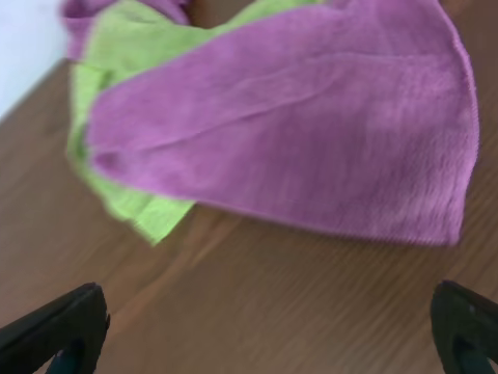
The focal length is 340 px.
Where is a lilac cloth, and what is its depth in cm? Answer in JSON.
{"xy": [308, 125], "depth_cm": 25.7}
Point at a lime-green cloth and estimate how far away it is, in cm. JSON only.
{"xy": [93, 81], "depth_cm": 34.4}
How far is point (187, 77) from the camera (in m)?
0.263
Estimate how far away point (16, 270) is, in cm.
32.5
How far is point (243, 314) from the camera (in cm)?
22.8
